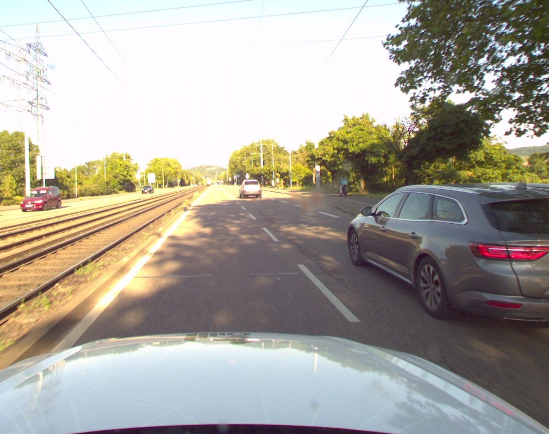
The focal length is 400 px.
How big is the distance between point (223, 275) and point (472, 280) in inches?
156

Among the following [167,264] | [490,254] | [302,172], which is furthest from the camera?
[302,172]

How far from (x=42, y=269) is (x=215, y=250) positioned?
3.76m

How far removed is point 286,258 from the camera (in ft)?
27.5

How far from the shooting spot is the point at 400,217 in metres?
6.14

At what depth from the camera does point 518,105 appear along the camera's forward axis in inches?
524

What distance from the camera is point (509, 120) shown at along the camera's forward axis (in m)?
13.8

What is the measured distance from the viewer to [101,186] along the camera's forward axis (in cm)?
7126

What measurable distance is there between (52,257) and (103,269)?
268cm

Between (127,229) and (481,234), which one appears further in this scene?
(127,229)

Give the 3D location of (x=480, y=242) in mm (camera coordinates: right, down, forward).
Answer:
(1827, 204, 4058)

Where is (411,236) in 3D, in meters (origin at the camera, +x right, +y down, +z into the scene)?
(1.61, 0.22, 5.30)

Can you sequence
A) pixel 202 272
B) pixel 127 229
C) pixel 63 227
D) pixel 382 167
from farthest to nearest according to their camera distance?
1. pixel 382 167
2. pixel 63 227
3. pixel 127 229
4. pixel 202 272

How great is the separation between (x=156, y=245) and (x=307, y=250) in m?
3.71

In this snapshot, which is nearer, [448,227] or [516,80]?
[448,227]

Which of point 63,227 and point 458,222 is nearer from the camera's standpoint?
point 458,222

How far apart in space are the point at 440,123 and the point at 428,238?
15.9 meters

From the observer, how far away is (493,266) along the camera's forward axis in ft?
12.6

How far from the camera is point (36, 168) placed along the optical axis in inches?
2054

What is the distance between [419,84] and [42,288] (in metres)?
10.3

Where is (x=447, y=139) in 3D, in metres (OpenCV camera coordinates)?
(7.47, -3.49, 19.15)

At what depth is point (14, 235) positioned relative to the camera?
43.2 ft

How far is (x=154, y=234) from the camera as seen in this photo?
1205cm
